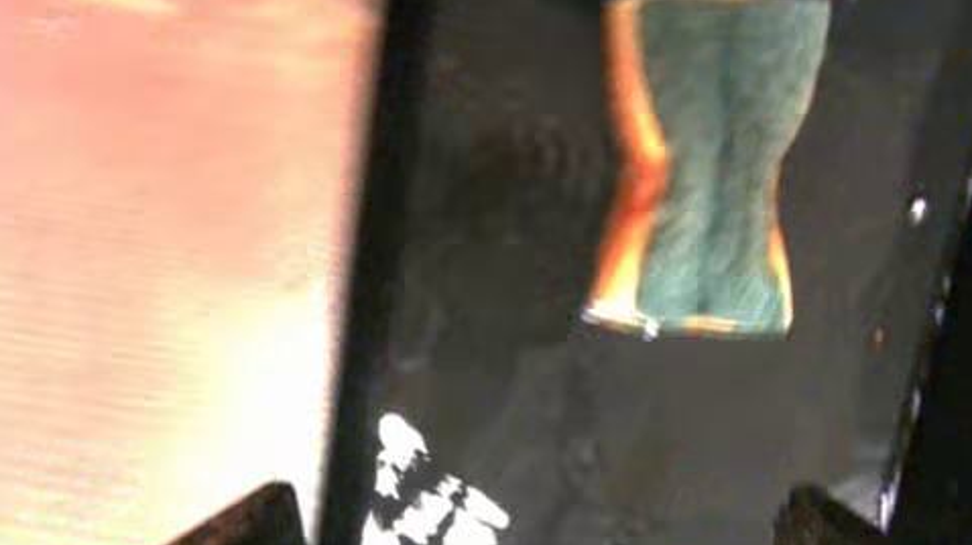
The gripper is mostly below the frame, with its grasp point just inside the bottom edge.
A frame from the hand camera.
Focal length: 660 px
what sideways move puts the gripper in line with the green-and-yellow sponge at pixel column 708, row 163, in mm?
right: 43 mm
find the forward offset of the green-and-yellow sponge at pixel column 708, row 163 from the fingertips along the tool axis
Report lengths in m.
0.093 m
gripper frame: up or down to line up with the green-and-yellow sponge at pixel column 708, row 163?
up
